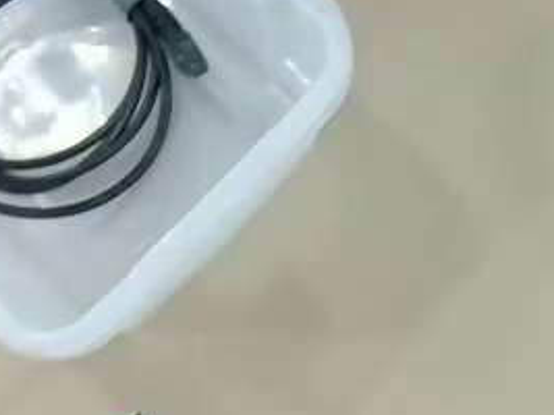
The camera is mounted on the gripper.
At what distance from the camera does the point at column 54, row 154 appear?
41.2cm
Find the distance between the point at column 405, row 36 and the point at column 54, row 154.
21.7cm
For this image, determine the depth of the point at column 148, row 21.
41.6cm
